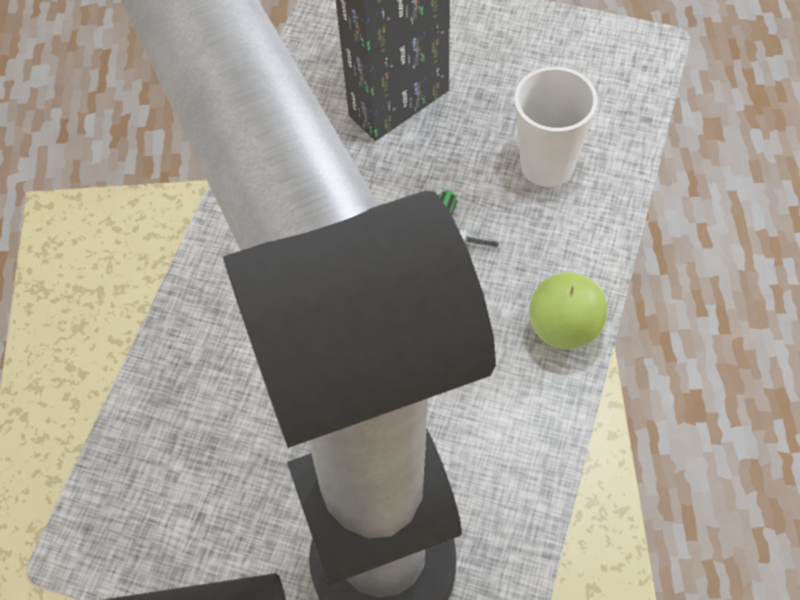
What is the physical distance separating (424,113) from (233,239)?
0.703 feet

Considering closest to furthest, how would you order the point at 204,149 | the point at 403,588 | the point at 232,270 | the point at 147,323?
the point at 232,270
the point at 204,149
the point at 403,588
the point at 147,323

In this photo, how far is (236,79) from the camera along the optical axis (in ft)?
1.655

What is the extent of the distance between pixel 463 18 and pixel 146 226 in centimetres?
36.8

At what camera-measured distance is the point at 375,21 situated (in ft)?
3.012

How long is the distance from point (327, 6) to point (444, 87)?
16.1 cm

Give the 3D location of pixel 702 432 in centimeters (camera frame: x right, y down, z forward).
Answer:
(40.6, 17.8, 154.5)

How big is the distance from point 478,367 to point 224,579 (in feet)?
1.532

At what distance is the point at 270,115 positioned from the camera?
0.490m

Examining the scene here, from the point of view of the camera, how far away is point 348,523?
26.07 inches

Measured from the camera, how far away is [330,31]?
1112 mm

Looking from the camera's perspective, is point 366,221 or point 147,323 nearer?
point 366,221

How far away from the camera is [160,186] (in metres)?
1.028

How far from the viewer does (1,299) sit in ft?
5.530

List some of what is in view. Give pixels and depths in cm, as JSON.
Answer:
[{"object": "bolt", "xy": [478, 240], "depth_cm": 97.8}]

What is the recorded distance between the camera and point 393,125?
1.045 metres

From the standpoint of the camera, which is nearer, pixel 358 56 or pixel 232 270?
pixel 232 270

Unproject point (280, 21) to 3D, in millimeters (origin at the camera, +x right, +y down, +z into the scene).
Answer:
(-201, -469, 1938)
